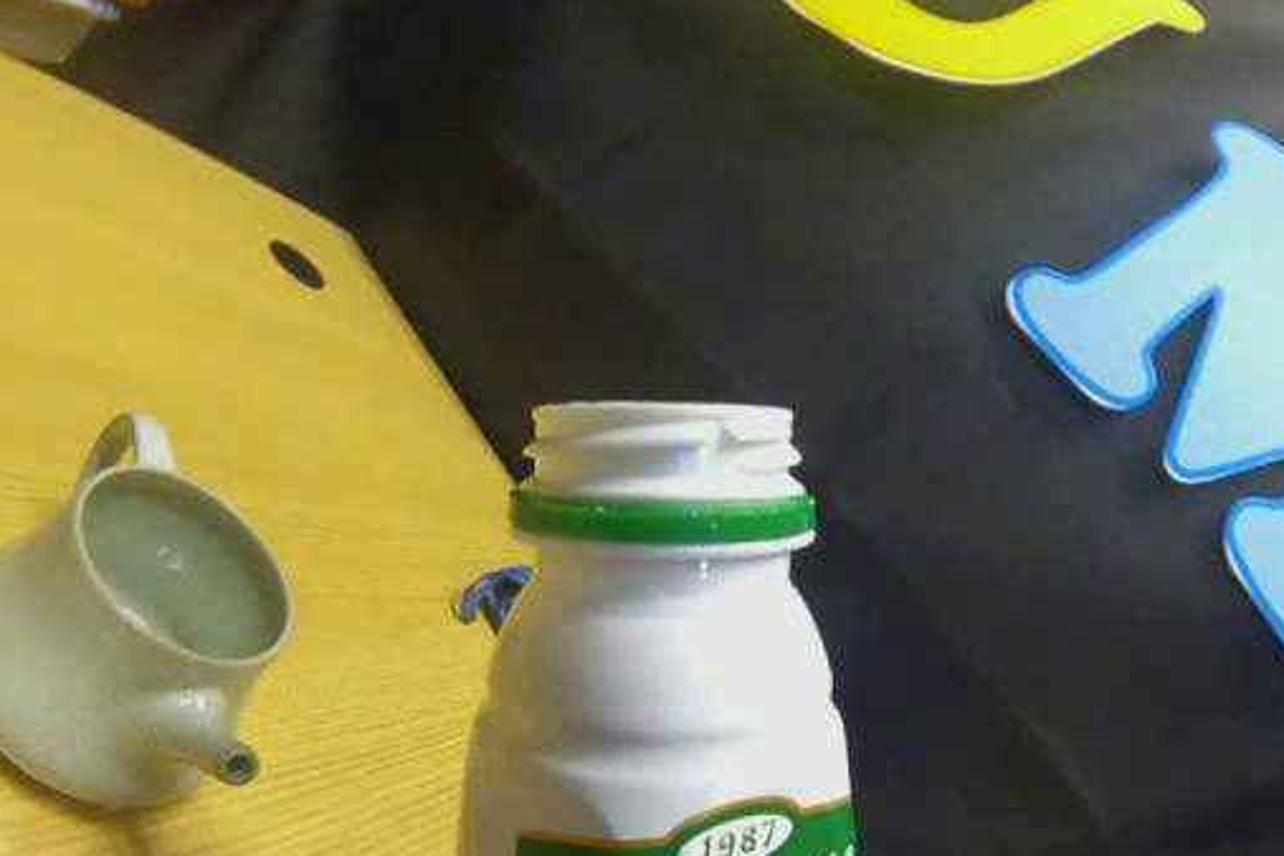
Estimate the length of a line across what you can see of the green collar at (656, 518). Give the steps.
True span ≈ 3.4 cm
Opposite edges: (512, 516), (813, 521)
Span in the image = √((813 − 512)² + (521 − 516)²) = 301 px
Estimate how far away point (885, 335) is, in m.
0.497
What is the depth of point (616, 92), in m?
0.558
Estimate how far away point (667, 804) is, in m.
0.081
